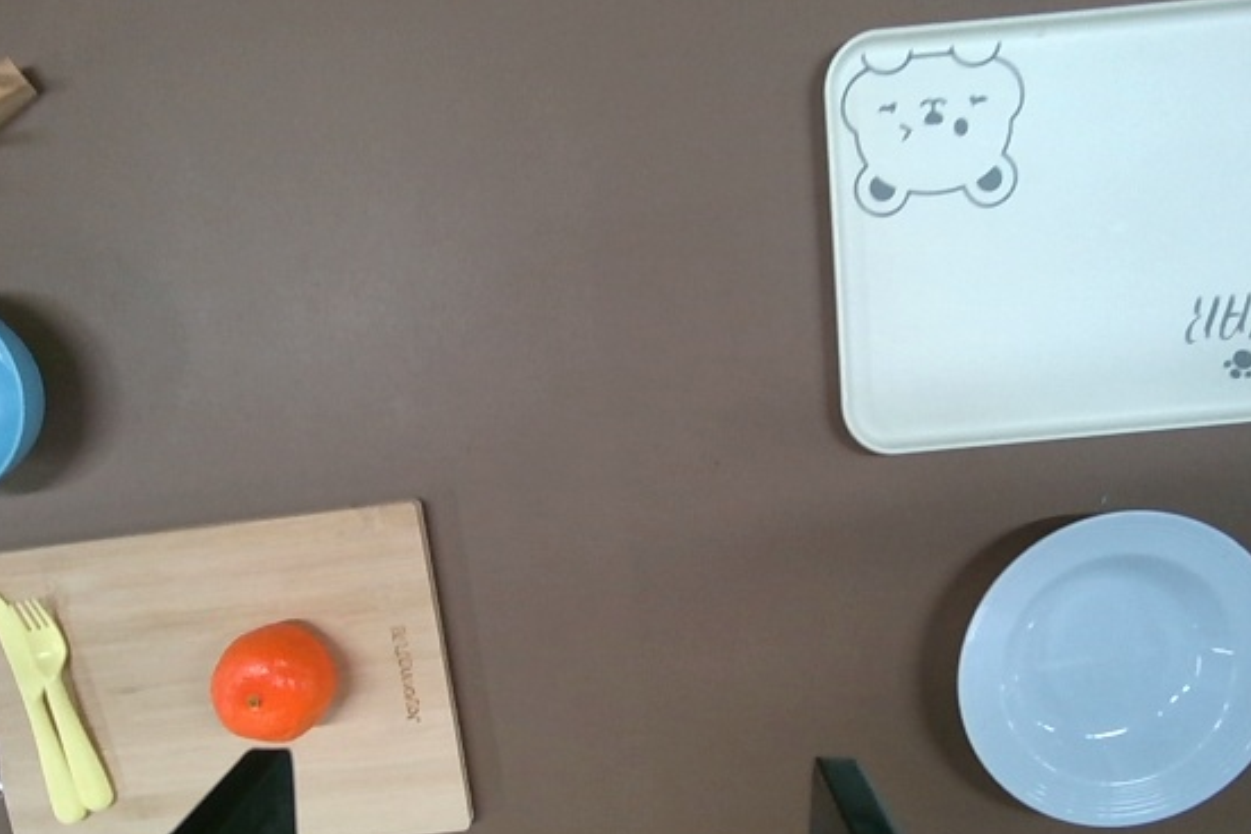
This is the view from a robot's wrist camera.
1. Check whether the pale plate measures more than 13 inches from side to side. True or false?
False.
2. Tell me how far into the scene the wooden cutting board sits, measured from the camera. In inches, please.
24
